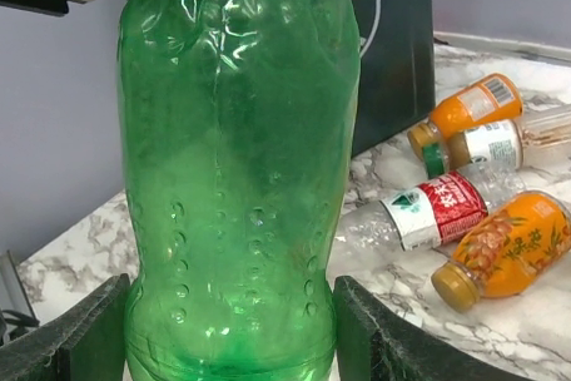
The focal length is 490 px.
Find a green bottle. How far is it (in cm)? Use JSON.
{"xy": [241, 33], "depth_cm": 10.2}
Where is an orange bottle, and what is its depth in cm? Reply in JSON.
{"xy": [487, 102], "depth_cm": 53.2}
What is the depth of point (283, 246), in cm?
11.9
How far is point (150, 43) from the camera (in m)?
0.104
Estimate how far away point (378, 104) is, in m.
0.581
